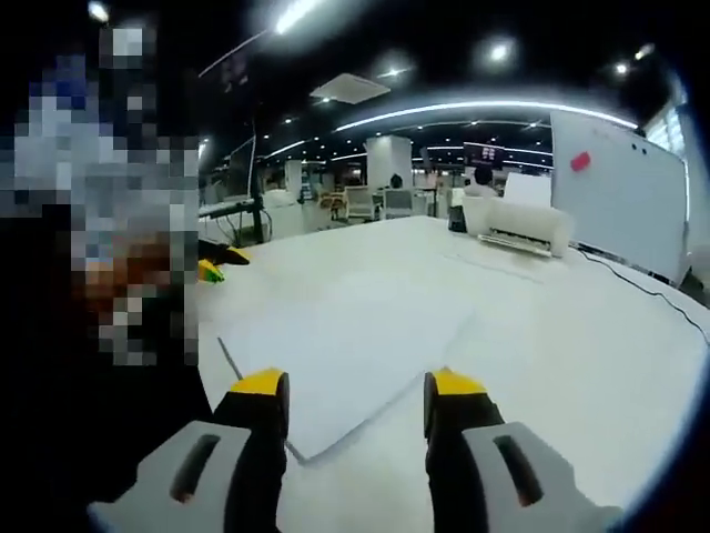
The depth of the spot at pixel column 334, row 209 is 183.0 inches.
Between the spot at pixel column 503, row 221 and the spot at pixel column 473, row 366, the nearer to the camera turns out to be the spot at pixel column 473, row 366.
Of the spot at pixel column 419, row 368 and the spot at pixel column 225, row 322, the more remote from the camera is the spot at pixel column 225, row 322.
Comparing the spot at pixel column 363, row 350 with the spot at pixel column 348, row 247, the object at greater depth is the spot at pixel column 348, row 247.
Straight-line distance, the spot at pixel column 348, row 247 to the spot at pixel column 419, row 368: 18.9 inches.
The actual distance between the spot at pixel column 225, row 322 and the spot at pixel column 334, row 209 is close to 179.3 inches.
